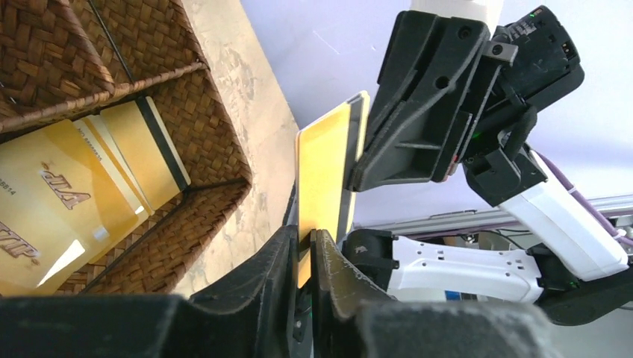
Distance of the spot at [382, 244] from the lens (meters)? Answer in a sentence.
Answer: The distance between the lens and the spot at [382, 244] is 0.468 m.
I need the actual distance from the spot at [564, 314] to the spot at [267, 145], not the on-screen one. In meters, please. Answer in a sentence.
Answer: Taking depth into account, the spot at [564, 314] and the spot at [267, 145] are 0.468 m apart.
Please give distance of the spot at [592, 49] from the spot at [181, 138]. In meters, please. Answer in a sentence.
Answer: Between the spot at [592, 49] and the spot at [181, 138], the distance is 0.614 m.
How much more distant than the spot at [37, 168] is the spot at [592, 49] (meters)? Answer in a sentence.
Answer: The offset in depth of the spot at [592, 49] relative to the spot at [37, 168] is 0.307 m.
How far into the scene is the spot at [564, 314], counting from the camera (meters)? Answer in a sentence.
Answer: The image puts the spot at [564, 314] at a depth of 0.411 m.
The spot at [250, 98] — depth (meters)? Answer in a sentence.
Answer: The estimated depth of the spot at [250, 98] from the camera is 0.474 m.
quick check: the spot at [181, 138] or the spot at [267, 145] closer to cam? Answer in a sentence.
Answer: The nearer to the camera, of the spot at [181, 138] and the spot at [267, 145], is the spot at [181, 138].
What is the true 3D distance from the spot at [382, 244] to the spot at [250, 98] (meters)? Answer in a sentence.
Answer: The spot at [382, 244] and the spot at [250, 98] sit about 0.288 m from each other.
